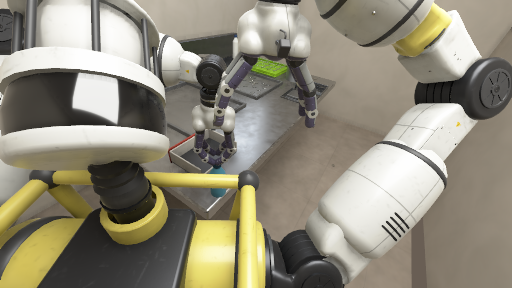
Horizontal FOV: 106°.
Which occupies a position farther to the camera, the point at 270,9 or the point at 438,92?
the point at 438,92

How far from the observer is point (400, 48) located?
15.20 inches

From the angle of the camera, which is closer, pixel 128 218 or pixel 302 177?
pixel 128 218

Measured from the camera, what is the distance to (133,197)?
1.025ft

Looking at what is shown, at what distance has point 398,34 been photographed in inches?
13.25

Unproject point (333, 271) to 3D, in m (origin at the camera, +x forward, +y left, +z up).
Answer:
(0.382, -0.151, -0.249)

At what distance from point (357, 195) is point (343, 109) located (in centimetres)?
310.4

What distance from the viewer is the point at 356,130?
3077 millimetres

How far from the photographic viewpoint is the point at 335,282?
381 mm

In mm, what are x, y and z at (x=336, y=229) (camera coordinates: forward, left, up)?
(385, -158, -168)

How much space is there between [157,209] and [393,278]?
1.86m

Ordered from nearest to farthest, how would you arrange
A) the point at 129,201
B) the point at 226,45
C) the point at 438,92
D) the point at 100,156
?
the point at 100,156 < the point at 129,201 < the point at 438,92 < the point at 226,45

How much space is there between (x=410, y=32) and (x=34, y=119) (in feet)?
1.77

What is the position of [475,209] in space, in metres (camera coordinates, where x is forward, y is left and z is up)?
(1.325, -1.486, -0.443)

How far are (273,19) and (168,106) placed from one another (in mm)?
1348

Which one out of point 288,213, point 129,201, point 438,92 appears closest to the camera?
point 129,201

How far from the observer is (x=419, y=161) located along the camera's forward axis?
0.37m

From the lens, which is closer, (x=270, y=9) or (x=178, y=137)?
(x=270, y=9)

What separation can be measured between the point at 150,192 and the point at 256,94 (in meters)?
1.56

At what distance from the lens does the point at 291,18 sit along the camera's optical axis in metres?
0.35

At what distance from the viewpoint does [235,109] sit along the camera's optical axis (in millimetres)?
1480

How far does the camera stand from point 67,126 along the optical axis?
0.622ft

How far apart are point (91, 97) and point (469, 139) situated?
2.59m
